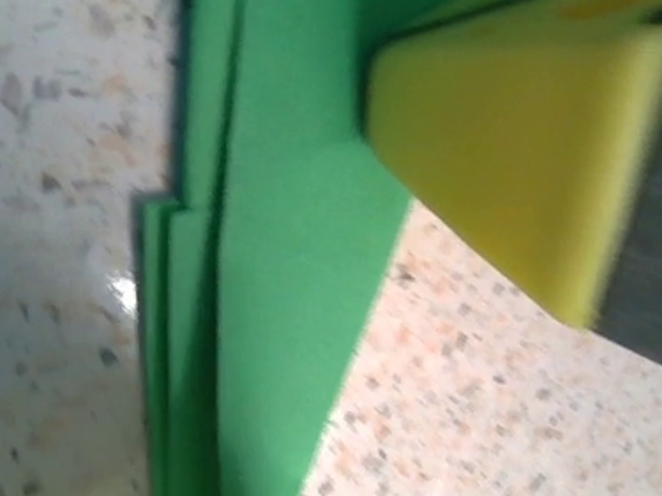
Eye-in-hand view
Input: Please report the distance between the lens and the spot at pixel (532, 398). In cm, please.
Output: 15.7 centimetres
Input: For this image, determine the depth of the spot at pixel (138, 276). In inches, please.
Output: 3.3 inches
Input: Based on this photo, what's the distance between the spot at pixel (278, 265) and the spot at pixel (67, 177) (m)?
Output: 0.032 metres
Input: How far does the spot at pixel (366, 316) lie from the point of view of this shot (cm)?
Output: 11.1 centimetres
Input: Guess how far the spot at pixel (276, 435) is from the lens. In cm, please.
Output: 10.5 centimetres
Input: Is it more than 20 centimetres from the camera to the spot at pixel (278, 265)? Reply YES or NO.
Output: NO
